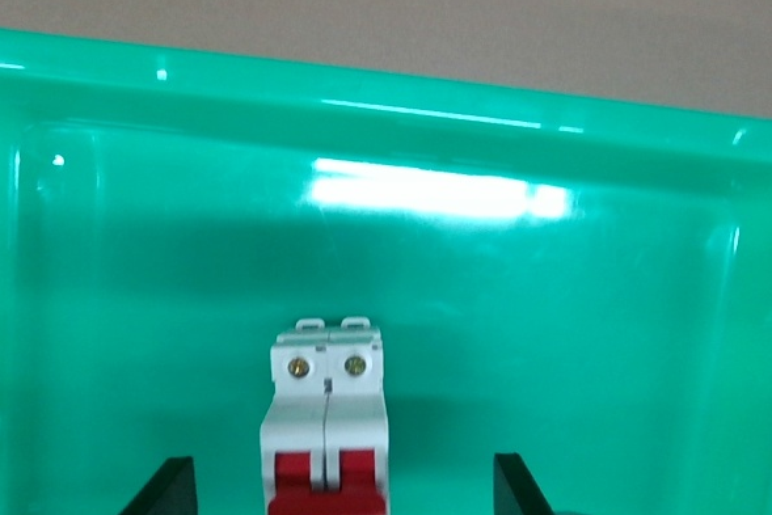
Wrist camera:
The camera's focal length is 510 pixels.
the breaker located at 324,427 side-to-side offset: left by 0.6 cm
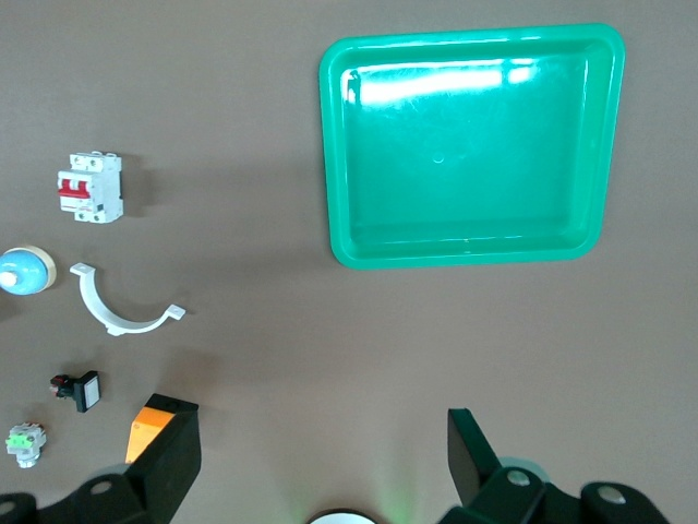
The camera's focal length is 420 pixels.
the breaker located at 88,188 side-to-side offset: left by 28.0 cm
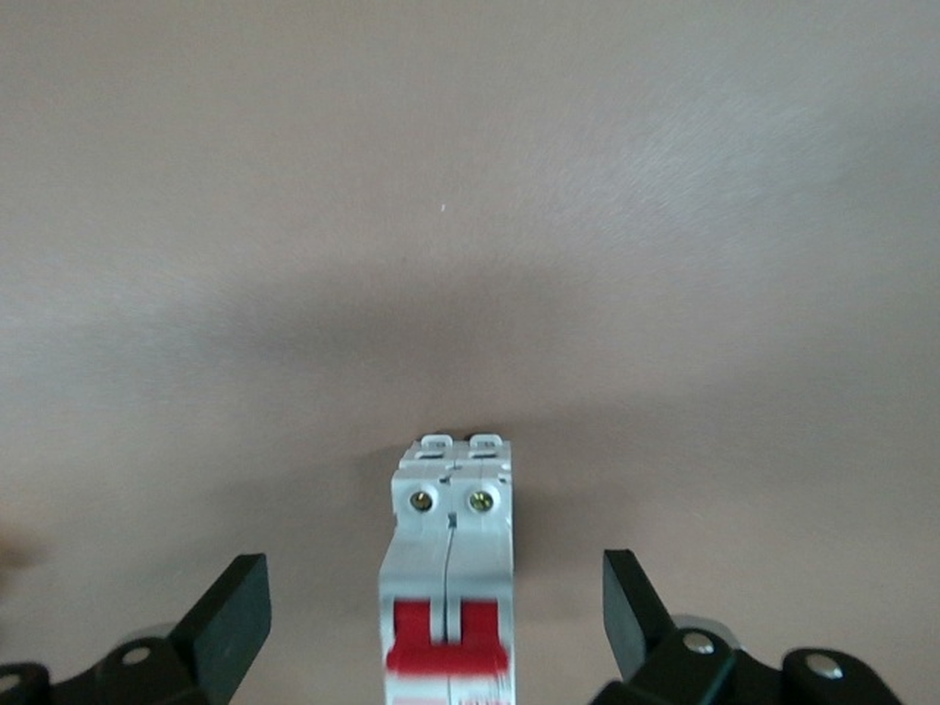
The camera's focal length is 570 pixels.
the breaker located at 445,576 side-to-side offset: right by 0.3 cm
